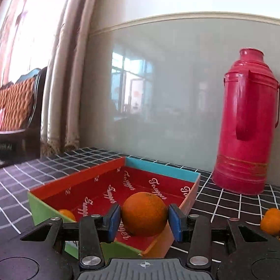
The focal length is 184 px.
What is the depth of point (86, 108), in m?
0.761
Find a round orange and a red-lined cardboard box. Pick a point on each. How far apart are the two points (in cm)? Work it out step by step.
Round orange: at (144, 214), depth ≈ 12.0 cm
Red-lined cardboard box: at (86, 183), depth ≈ 29.4 cm
Offset across the image ≈ 9.6 cm
Depth offset = 29.4 - 12.0 = 17.4 cm
Distance = sqrt(offset across the image^2 + depth offset^2) = sqrt(9.6^2 + 17.4^2) = 19.9 cm
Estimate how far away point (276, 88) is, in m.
0.319
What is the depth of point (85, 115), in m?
0.771
